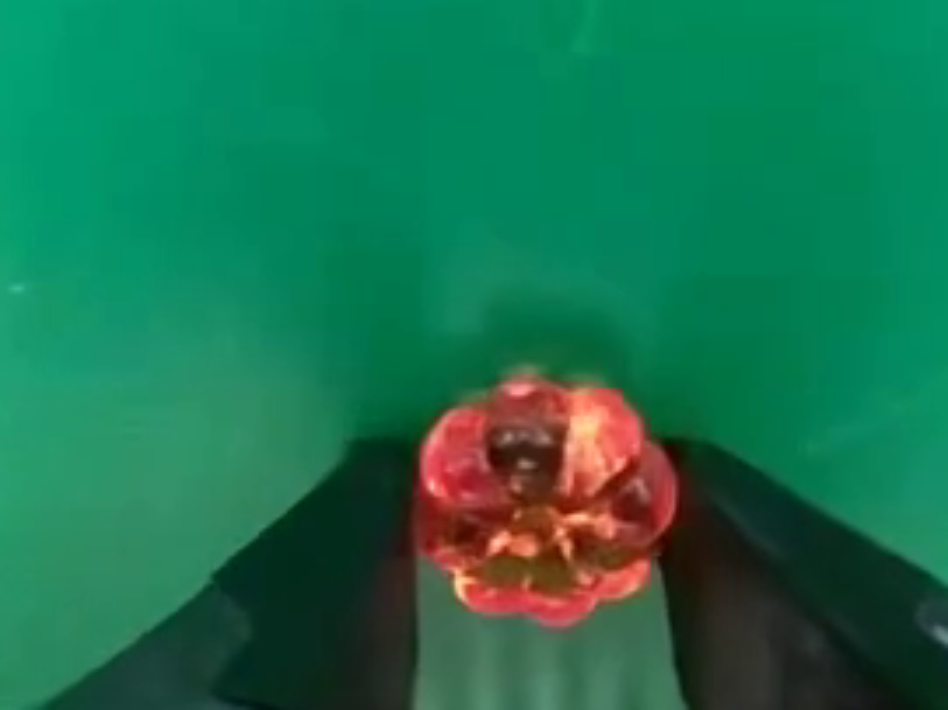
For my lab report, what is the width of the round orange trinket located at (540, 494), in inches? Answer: The round orange trinket located at (540, 494): about 0.9 in.
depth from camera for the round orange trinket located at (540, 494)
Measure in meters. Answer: Estimated at 0.097 m.
